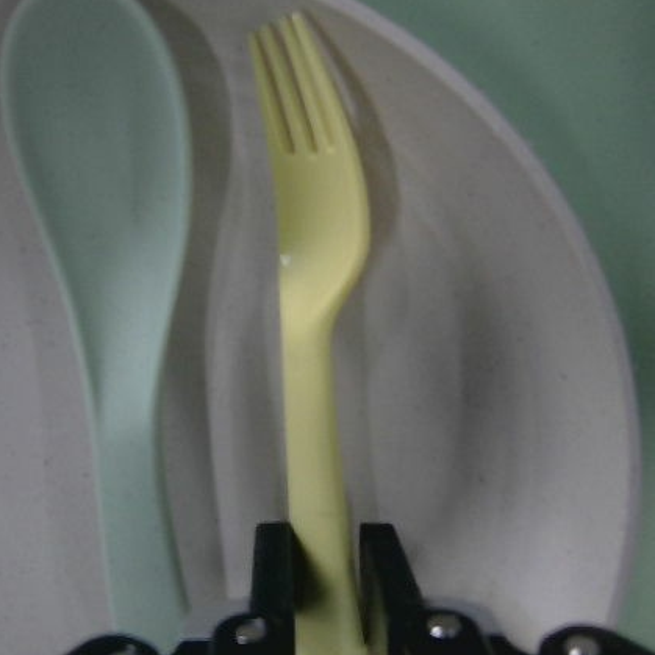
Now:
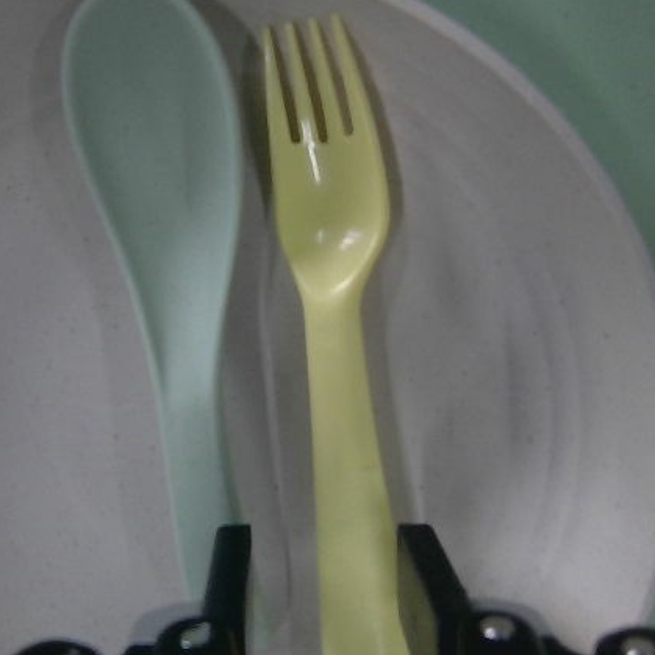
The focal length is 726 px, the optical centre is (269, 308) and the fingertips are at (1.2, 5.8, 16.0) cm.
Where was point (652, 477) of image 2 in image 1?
[605, 526]
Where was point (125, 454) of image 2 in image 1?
[56, 480]
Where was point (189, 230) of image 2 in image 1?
[134, 246]
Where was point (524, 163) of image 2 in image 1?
[488, 194]
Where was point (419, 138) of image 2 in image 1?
[381, 161]
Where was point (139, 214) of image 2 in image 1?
[81, 227]
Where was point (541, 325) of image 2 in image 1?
[498, 362]
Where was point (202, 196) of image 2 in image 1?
[149, 210]
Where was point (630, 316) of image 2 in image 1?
[590, 359]
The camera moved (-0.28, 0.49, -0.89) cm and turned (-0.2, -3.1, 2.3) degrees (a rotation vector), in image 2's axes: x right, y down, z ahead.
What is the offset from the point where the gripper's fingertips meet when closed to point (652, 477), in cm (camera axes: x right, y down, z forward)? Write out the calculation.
Same point in image 1: (605, 526)
Lens distortion: small
With the camera's turn undone = (605, 526) rotated by (0.2, 3.1, -2.3) degrees = (662, 514)
Parallax in y = 514 − 477 = 37 px
Pixels from centre = 514 − 308 = 206 px
Depth = (focal length × move down − pixels from centre × move ahead) / parallax = (726 × 0.49 − 206 × (-0.89)) / 37 = (355.74 − (-183.34)) / 37 = 539.08 / 37 = 14.6 cm
Right of the camera = (x − centre x) × depth / focal length = (652 − 269) × 14.6 / 726 = 7.7 cm
Down from the camera = (y − centre y) × depth / focal length = (477 − 308) × 14.6 / 726 = 3.4 cm
From the fingertips = (right, down, depth) − fingertips = (7.7, 3.4, 14.6) − (1.2, 5.8, 16.0) = (6.5, -2.4, -1.4) cm
Would the fingertips close on that exact spot? no
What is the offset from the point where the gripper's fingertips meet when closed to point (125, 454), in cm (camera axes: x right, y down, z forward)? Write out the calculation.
Same point in image 1: (56, 480)
Lens distortion: small
With the camera's turn undone = (56, 480) rotated by (0.2, 3.1, -2.3) degrees = (105, 482)
Parallax in y = 482 − 454 = 28 px
Pixels from centre = 482 − 308 = 174 px
Depth = (focal length × move down − pixels from centre × move ahead) / parallax = (726 × 0.49 − 174 × (-0.89)) / 28 = (355.74 − (-154.86)) / 28 = 510.6 / 28 = 18.2 cm
Right of the camera = (x − centre x) × depth / focal length = (125 − 269) × 18.2 / 726 = -3.6 cm
Down from the camera = (y − centre y) × depth / focal length = (454 − 308) × 18.2 / 726 = 3.7 cm
From the fingertips = (right, down, depth) − fingertips = (-3.6, 3.7, 18.2) − (1.2, 5.8, 16.0) = (-4.8, -2.1, 2.2) cm
Would the fingertips close on that exact spot? no
